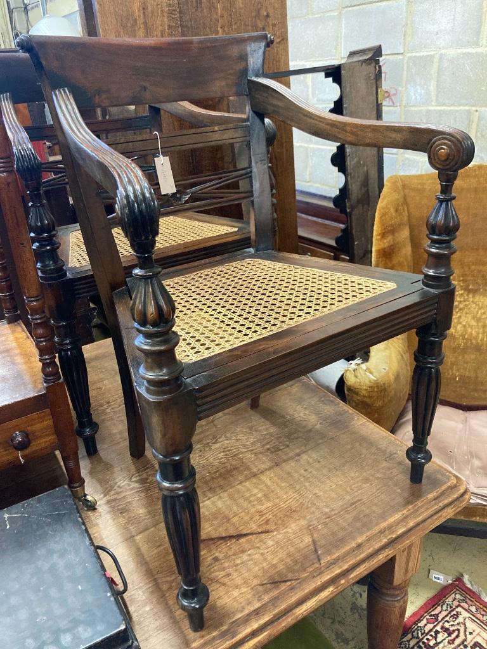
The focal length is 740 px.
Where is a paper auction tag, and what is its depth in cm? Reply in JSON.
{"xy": [164, 174], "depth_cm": 143.4}
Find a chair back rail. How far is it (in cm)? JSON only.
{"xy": [147, 68], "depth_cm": 141.2}
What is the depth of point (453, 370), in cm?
189.0
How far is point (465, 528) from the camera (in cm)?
173.3
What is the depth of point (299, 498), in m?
1.459
